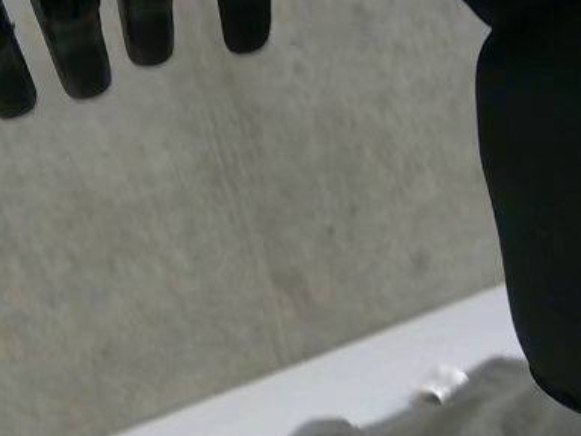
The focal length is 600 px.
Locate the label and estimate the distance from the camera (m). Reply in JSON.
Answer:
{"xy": [438, 385], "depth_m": 0.610}

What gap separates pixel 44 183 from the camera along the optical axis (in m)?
0.642

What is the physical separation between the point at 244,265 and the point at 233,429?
0.640ft

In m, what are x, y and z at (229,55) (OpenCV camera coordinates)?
(-0.071, -0.186, 0.698)

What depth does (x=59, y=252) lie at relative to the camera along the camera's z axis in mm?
652

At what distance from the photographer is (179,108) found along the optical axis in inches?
26.96

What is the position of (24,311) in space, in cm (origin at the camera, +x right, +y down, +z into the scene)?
(-29.7, 10.4, 64.5)

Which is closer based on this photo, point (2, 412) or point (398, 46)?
point (2, 412)

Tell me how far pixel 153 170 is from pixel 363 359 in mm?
338

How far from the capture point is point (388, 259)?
789mm

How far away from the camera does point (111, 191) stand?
666mm

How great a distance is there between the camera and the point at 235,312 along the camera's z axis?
72.6 centimetres

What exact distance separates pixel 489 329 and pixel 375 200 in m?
0.212

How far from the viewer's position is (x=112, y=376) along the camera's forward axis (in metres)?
0.682

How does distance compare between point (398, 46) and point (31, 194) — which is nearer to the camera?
point (31, 194)

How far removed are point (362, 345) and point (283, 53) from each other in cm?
37.4

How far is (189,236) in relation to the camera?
2.296 ft
